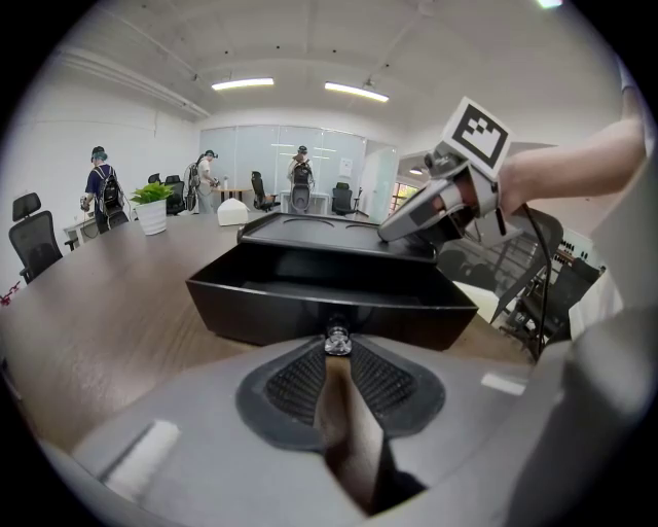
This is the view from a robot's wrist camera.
From this vantage point, how far off is the drawer near 307,300?
a. 11.0 centimeters
b. 19.8 centimeters
c. 35.8 centimeters
a
From this vantage point, how far off is the spot at 316,315?
a. 11.4 centimeters
b. 22.5 centimeters
c. 16.0 centimeters
a
From this vantage point, how far off is the spot at 228,351?
a. 18.1 centimeters
b. 11.0 centimeters
b
From this vantage point, how far off is the spot at 447,178?
a. 12.5 centimeters
b. 3.2 centimeters
c. 6.3 centimeters
a
